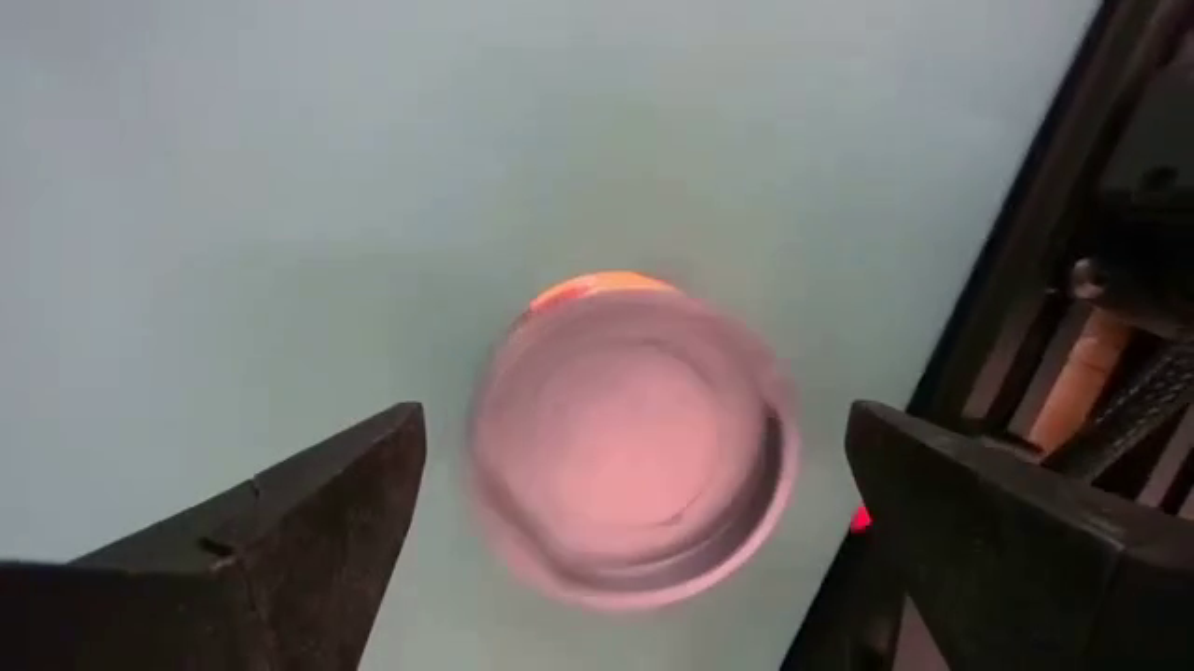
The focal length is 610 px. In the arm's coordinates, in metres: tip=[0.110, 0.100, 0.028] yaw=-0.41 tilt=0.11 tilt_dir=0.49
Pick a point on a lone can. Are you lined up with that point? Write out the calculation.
Lone can: pixel (633, 438)
Spot straight below the gripper: (641, 401)
Offset right in the image ≈ -0.001 m
Offset up in the image ≈ -0.008 m
Image right, in the arm's axes = (cos(yaw), sin(yaw)) = (cos(-0.41), sin(-0.41)) = (0.917, -0.399)
Image up, in the arm's axes = (-sin(yaw), cos(yaw)) = (0.399, 0.917)
Move = offset right × image right + offset up × image up = -0.001 × (0.917, -0.399) + (-0.008) × (0.399, 0.917) = (-0.004, -0.007) m
Goal = tip + move = (0.110, 0.100) + (-0.004, -0.007) = (0.106, 0.093) m
Distance to move = √((-0.004)² + (-0.007)²) = 0.008 m
Lined up (within 0.02 m)? 0.008 < 0.02, so yes
